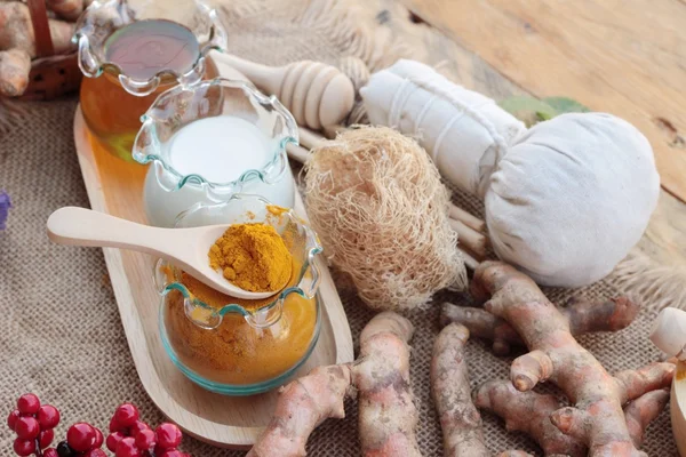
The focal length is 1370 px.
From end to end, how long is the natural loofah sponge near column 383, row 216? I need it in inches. 3.8 inches
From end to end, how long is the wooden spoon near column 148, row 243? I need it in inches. 4.5 inches
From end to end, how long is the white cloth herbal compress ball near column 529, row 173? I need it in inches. 6.4 inches
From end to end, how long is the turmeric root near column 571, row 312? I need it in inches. 4.0 inches
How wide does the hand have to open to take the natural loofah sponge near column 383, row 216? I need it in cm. 6.9 centimetres
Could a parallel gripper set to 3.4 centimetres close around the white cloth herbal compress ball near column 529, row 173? Nope
